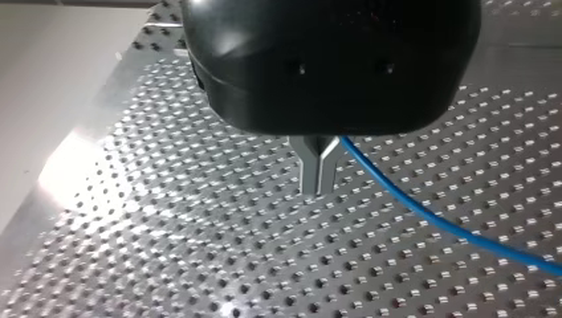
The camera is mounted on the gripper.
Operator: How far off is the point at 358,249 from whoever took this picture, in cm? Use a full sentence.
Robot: Looking through the camera, the point at 358,249 is about 33.5 centimeters away.
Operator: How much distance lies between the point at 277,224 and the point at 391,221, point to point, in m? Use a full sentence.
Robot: The point at 391,221 lies at a distance from the point at 277,224 of about 0.099 meters.
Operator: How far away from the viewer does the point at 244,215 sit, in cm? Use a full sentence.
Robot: The depth of the point at 244,215 is 37.3 centimeters.
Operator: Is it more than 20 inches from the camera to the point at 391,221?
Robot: no
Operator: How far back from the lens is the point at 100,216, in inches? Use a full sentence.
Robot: Relative to the camera, the point at 100,216 sits at a depth of 15.8 inches.
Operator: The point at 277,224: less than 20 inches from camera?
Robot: yes
